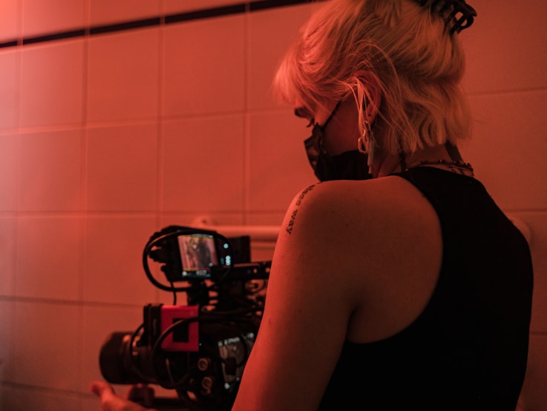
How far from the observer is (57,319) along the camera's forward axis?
179 cm

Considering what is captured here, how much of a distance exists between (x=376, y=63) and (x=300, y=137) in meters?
0.75

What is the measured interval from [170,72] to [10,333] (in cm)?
107

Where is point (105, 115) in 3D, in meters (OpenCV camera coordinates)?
(-0.56, -0.30, 1.76)

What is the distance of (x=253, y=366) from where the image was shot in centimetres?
68

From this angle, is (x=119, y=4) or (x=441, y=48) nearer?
(x=441, y=48)

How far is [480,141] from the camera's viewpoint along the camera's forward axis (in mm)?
1372

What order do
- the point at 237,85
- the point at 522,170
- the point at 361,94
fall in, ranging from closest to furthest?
the point at 361,94, the point at 522,170, the point at 237,85

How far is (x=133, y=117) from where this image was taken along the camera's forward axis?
1.73m

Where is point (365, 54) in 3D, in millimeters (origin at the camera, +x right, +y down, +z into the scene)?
(133, -218, 788)

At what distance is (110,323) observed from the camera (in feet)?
5.65

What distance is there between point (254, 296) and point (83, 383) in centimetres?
78

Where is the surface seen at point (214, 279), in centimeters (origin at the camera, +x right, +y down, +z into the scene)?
(-11, 14, 102)

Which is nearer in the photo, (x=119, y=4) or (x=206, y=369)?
(x=206, y=369)

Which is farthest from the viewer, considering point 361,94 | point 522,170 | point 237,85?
point 237,85

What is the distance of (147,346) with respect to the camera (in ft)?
3.34

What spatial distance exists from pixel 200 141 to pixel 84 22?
610mm

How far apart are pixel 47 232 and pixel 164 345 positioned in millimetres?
1065

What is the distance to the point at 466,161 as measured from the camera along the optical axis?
137 cm

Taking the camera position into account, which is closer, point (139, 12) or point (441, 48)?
point (441, 48)

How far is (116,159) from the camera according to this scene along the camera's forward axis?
68.4 inches

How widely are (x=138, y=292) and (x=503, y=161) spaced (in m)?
1.11

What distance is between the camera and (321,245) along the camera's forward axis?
636mm
